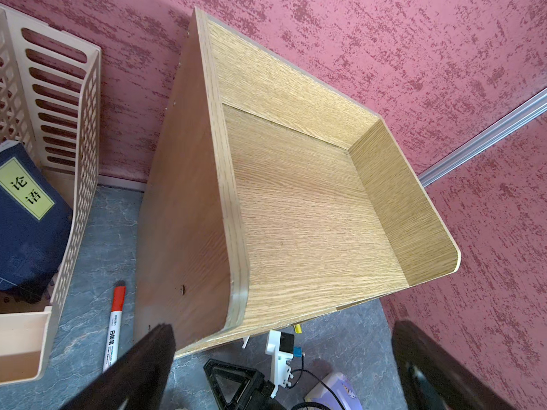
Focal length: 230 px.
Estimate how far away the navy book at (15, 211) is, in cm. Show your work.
Actual size ≈ 19.5 cm
Endpoints: (15, 141), (15, 296)
Size in the image = 296 − 141 = 155 px
Depth = focal length × actual size ÷ size in the image = 230 × 19.5 ÷ 155 = 28.9 cm
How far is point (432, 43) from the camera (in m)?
0.401
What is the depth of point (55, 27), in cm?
28.9
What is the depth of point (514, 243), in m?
0.595
